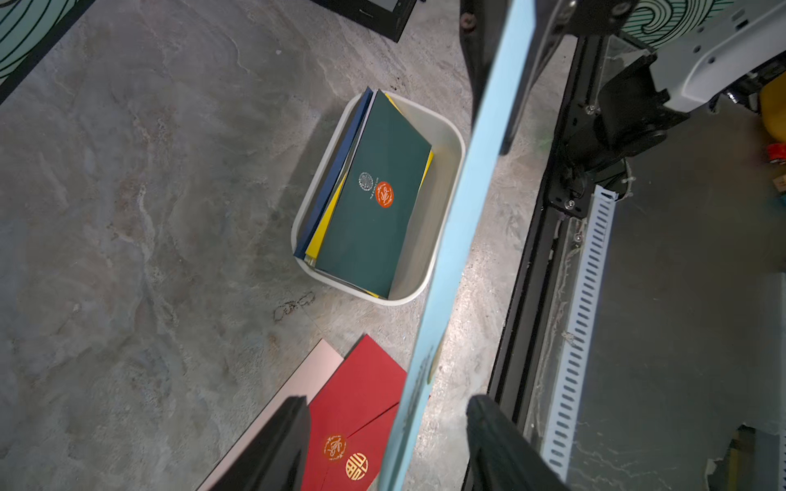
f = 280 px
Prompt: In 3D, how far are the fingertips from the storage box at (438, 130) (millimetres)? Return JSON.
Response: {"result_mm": 353}

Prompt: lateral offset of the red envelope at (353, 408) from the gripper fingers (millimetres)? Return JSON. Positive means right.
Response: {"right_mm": -42}

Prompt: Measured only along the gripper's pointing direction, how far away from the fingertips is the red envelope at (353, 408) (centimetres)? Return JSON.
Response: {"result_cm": 15.6}

